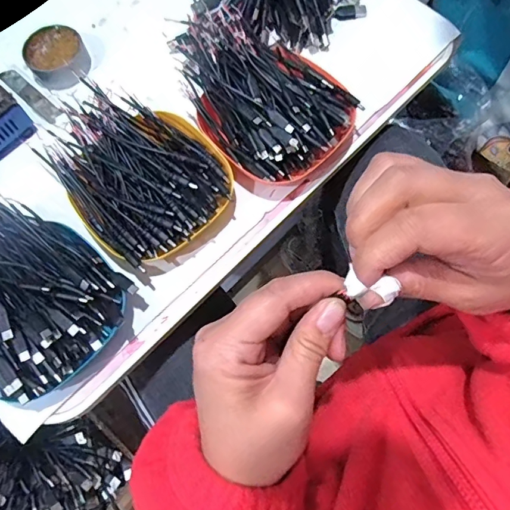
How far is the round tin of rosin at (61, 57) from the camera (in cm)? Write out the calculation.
Opposite edges: (38, 29), (76, 84)
Real size ≈ 7.4 cm
Size in pixels = √((76 - 38)² + (84 - 29)²) = 67 px
Focal length ≈ 440 px
Distance = focal length × real size / size in pixels = 440 × 7.4 / 67 = 48.6 cm
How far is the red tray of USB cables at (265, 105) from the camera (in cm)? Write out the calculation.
Opposite edges: (180, 34), (328, 159)
Real size ≈ 19.3 cm
Size in pixels = √((328 - 180)² + (159 - 34)²) = 194 px
Distance = focal length × real size / size in pixels = 440 × 19.3 / 194 = 43.8 cm
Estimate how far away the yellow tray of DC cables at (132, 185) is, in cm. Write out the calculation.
Opposite edges: (63, 102), (196, 235)
Real size ≈ 17.7 cm
Size in pixels = √((196 - 63)² + (235 - 102)²) = 188 px
Distance = focal length × real size / size in pixels = 440 × 17.7 / 188 = 41.4 cm
